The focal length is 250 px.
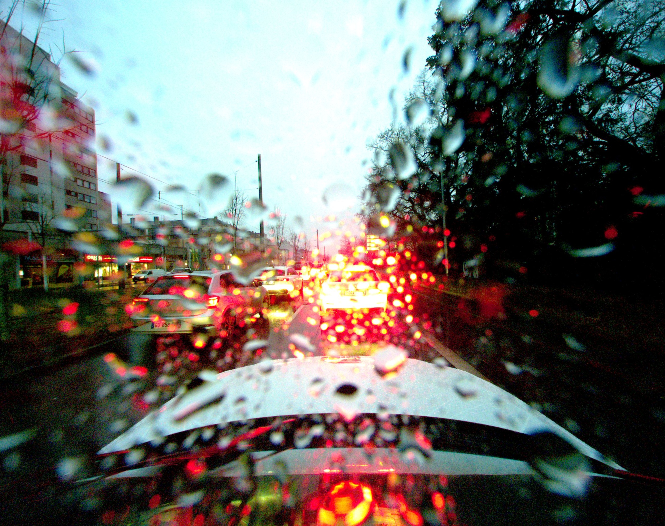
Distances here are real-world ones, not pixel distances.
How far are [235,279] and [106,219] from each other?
79.0 metres

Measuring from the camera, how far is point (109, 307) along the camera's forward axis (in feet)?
30.4

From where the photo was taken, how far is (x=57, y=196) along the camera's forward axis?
41.9 metres

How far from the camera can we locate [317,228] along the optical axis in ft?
200

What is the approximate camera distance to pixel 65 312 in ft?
28.0

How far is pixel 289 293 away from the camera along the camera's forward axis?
10.8 metres

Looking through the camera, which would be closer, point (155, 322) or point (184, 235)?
point (155, 322)

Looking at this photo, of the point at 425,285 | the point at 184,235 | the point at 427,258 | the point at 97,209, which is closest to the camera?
the point at 425,285

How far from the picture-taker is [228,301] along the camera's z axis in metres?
4.92

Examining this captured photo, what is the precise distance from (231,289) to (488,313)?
6.59 m

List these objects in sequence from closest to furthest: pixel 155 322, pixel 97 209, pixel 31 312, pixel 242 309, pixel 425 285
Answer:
1. pixel 155 322
2. pixel 242 309
3. pixel 31 312
4. pixel 425 285
5. pixel 97 209

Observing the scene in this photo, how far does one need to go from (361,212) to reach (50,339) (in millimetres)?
28029

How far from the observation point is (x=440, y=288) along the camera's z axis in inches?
446

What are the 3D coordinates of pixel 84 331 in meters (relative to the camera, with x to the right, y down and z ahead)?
(-5.43, 1.47, 5.34)

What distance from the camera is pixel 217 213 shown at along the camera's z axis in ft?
46.7

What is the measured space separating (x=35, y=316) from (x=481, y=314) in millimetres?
14443

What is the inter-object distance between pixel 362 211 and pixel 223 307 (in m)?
32.2

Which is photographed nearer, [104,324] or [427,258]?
[104,324]

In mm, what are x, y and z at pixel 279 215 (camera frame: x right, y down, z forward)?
(-5675, -4415, 24431)

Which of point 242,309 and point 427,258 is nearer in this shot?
point 242,309

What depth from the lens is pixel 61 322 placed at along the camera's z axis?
6723 mm

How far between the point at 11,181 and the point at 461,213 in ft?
43.8

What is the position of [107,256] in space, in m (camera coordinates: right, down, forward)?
(-37.59, -0.82, 40.65)
